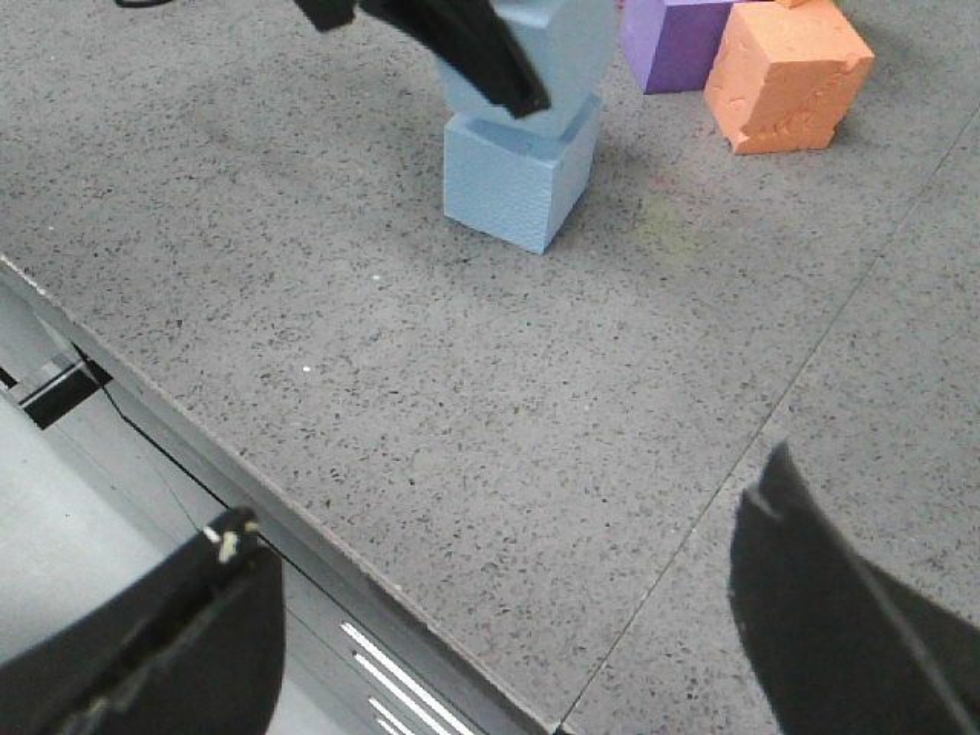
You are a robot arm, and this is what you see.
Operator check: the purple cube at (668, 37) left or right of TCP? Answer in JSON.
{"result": "right"}
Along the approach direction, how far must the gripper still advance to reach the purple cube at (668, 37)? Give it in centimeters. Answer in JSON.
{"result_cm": 39.2}
